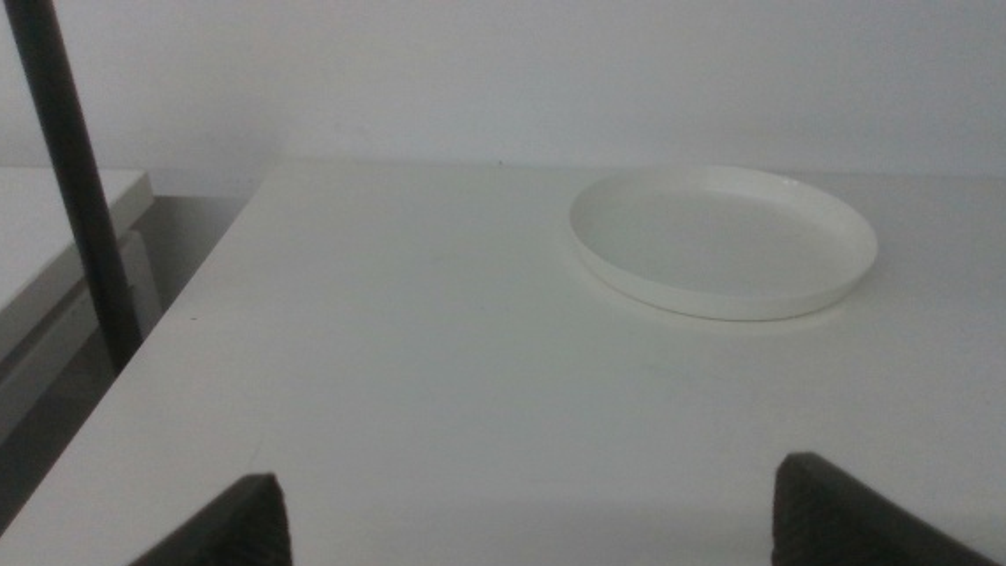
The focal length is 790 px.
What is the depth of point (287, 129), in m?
0.621
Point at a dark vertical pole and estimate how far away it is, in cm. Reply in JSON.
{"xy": [72, 176], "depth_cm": 38.3}
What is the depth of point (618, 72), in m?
0.583
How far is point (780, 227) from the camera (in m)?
0.530
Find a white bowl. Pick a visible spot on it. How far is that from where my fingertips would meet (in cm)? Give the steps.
Where the fingertips would meet: pixel (547, 511), depth ≈ 11.9 cm
White bowl: pixel (721, 238), depth ≈ 51.8 cm
Ahead = object depth − fingertip depth = 51.8 − 11.9 = 39.9 cm
Right of the fingertips ≈ 12.6 cm
Down from the fingertips ≈ -8.2 cm
Distance = √(ahead² + right² + down²) = √(39.9² + 12.6² + (-8.2)²) = 42.6 cm
